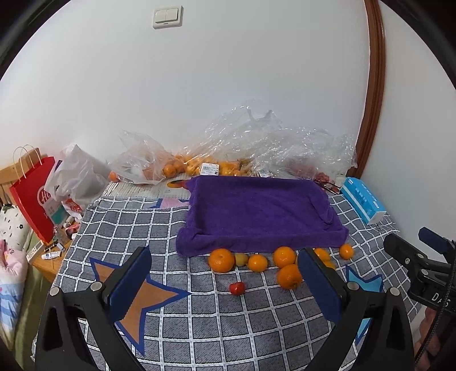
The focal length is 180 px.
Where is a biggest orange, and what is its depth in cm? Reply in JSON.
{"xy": [221, 260], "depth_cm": 26.6}
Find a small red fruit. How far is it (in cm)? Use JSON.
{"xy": [238, 287], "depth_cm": 23.7}
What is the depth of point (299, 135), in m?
0.39
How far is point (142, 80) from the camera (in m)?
0.40
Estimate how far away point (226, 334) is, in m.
0.19
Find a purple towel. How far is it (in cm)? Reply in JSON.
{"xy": [241, 214], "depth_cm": 39.0}
